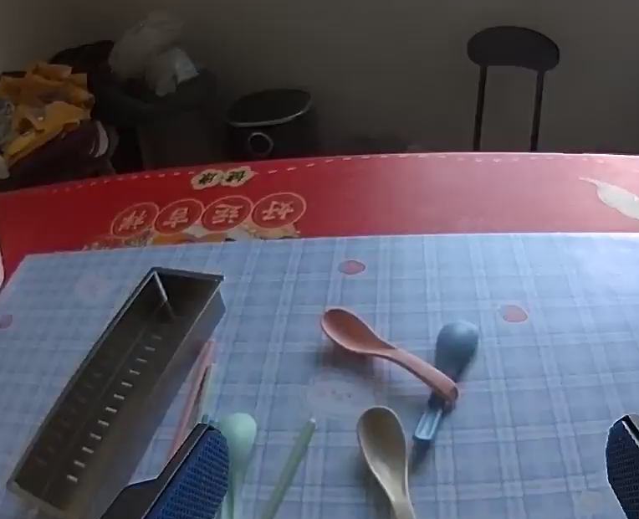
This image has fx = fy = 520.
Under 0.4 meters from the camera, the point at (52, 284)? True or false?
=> false
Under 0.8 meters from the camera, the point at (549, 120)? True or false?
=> false
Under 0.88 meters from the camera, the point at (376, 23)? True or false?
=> false
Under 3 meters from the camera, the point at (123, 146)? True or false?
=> true
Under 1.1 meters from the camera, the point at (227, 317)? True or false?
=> true
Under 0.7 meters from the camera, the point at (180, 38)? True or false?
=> false
